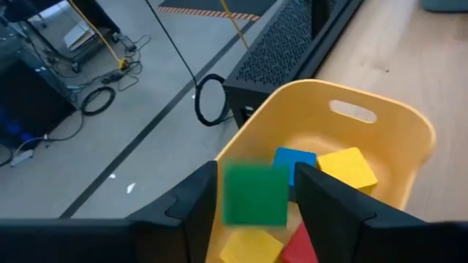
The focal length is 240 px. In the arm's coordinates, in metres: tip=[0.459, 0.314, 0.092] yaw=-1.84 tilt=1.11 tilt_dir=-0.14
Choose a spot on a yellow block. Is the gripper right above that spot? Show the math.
Yellow block: at (348, 168)
Where the gripper would land: (275, 226)
Error right in the picture ~ 0.052 m
Error up in the picture ~ 0.028 m
Picture right, in the arm's axes = (cos(yaw), sin(yaw)) = (cos(-1.84), sin(-1.84)) = (-0.266, -0.964)
Picture up, in the arm's axes = (-sin(yaw), cos(yaw)) = (0.964, -0.266)
Move = error right * picture right + error up * picture up = 0.052 * (-0.266, -0.964) + 0.028 * (0.964, -0.266) = (0.013, -0.058) m
Target = tip + move = (0.459, 0.314) + (0.013, -0.058) = (0.472, 0.256) m
Distance to move = sqrt(0.013**2 + (-0.058)**2) = 0.059 m
Lined up (within 0.02 m)? 0.059 >= 0.02, so no
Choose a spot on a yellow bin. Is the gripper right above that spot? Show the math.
Yellow bin: at (409, 139)
Where the gripper would land: (275, 226)
Error right in the picture ~ 0.091 m
Error up in the picture ~ 0.036 m
Picture right, in the arm's axes = (cos(yaw), sin(yaw)) = (cos(-1.84), sin(-1.84)) = (-0.266, -0.964)
Picture up, in the arm's axes = (-sin(yaw), cos(yaw)) = (0.964, -0.266)
Move = error right * picture right + error up * picture up = 0.091 * (-0.266, -0.964) + 0.036 * (0.964, -0.266) = (0.010, -0.097) m
Target = tip + move = (0.459, 0.314) + (0.010, -0.097) = (0.469, 0.217) m
Distance to move = sqrt(0.010**2 + (-0.097)**2) = 0.098 m
Lined up (within 0.02 m)? 0.098 >= 0.02, so no
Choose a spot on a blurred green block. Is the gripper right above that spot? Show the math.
Blurred green block: at (254, 193)
Where the gripper would land: (275, 226)
Error right in the picture ~ 0.000 m
Error up in the picture ~ -0.014 m, ignoring height (the point only appears above the landing spot because of the viewpoint)
Picture right, in the arm's axes = (cos(yaw), sin(yaw)) = (cos(-1.84), sin(-1.84)) = (-0.266, -0.964)
Picture up, in the arm's axes = (-sin(yaw), cos(yaw)) = (0.964, -0.266)
Move = error right * picture right + error up * picture up = 0.000 * (-0.266, -0.964) + (-0.014) * (0.964, -0.266) = (-0.013, 0.004) m
Target = tip + move = (0.459, 0.314) + (-0.013, 0.004) = (0.446, 0.318) m
Distance to move = sqrt((-0.013)**2 + 0.004**2) = 0.014 m
Lined up (within 0.02 m)? 0.014 < 0.02, so yes
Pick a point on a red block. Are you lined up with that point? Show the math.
Red block: at (300, 245)
Where the gripper would land: (275, 226)
Error right in the picture ~ 0.014 m
Error up in the picture ~ -0.016 m
Picture right, in the arm's axes = (cos(yaw), sin(yaw)) = (cos(-1.84), sin(-1.84)) = (-0.266, -0.964)
Picture up, in the arm's axes = (-sin(yaw), cos(yaw)) = (0.964, -0.266)
Move = error right * picture right + error up * picture up = 0.014 * (-0.266, -0.964) + (-0.016) * (0.964, -0.266) = (-0.019, -0.009) m
Target = tip + move = (0.459, 0.314) + (-0.019, -0.009) = (0.440, 0.305) m
Distance to move = sqrt((-0.019)**2 + (-0.009)**2) = 0.021 m
Lined up (within 0.02 m)? 0.021 >= 0.02, so no
